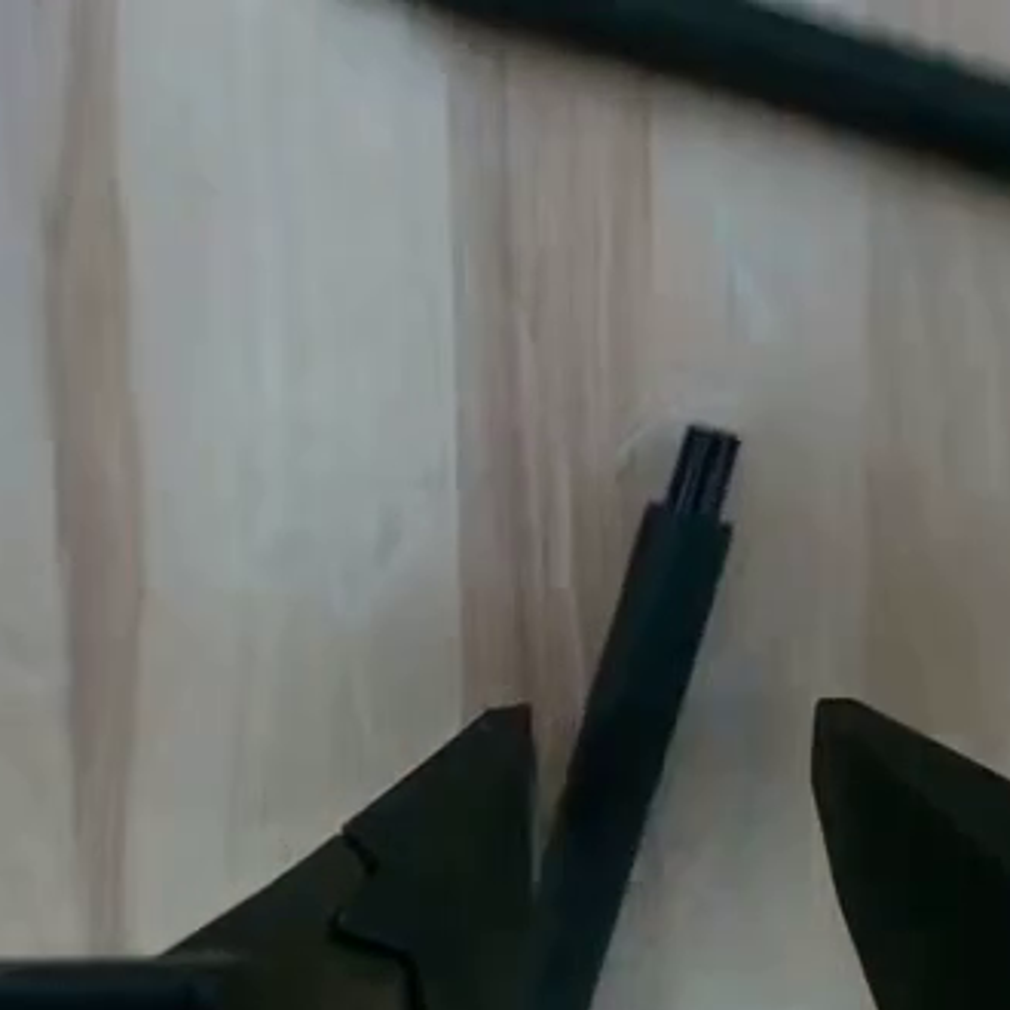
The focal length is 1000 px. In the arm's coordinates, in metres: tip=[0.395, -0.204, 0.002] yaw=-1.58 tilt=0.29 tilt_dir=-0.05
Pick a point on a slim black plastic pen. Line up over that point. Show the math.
Slim black plastic pen: at (628, 720)
Going straight down, the gripper lands at: (664, 731)
Error right in the image ≈ -0.004 m
Error up in the image ≈ 0.001 m
Image right, in the arm's axes = (cos(yaw), sin(yaw)) = (cos(-1.58), sin(-1.58)) = (-0.009, -1.000)
Image up, in the arm's axes = (-sin(yaw), cos(yaw)) = (1.000, -0.009)
Move = error right * image right + error up * image up = -0.004 * (-0.009, -1.000) + 0.001 * (1.000, -0.009) = (0.001, 0.004) m
Goal = tip + move = (0.395, -0.204) + (0.001, 0.004) = (0.396, -0.200) m
Length of the move = sqrt(0.001^2 + 0.004^2) = 0.004 m
Lined up already (within 0.02 m)? 0.004 < 0.02, so yes
